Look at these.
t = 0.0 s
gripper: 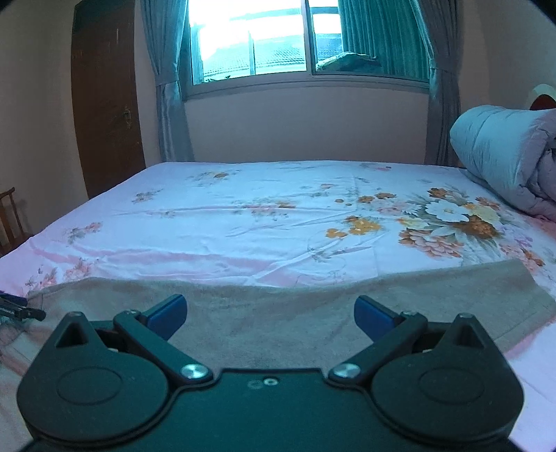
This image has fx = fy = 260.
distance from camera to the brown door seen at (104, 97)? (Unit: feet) 4.8 feet
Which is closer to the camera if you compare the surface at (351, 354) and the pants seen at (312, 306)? the surface at (351, 354)
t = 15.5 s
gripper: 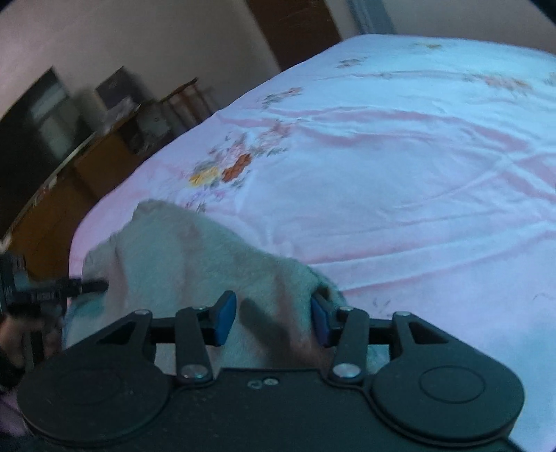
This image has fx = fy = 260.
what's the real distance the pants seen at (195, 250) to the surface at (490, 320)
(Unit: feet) 0.8 feet
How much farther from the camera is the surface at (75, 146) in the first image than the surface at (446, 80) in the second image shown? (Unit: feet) 4.4 feet
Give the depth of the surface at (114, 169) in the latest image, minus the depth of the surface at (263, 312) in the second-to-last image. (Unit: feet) 3.6 feet
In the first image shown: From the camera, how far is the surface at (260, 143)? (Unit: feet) 4.8 feet
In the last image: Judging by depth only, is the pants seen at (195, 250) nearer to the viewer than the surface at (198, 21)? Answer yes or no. yes
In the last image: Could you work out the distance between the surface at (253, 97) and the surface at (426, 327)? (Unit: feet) 2.5 feet
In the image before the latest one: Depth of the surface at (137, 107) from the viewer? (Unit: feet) 4.8 feet
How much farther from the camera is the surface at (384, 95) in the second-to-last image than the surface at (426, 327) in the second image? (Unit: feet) 3.8 feet
